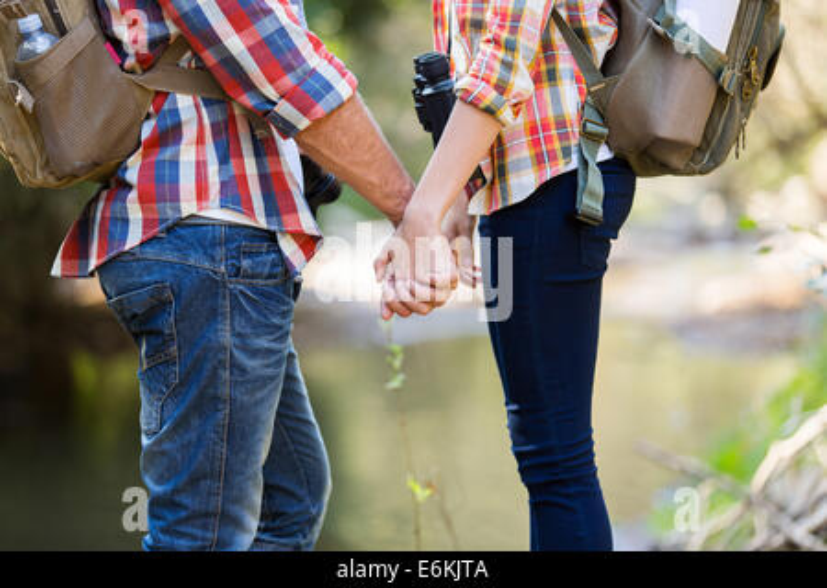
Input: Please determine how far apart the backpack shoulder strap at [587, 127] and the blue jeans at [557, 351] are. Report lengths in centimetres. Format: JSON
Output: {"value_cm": 34}
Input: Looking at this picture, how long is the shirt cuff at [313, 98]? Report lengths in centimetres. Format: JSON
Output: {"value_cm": 13}
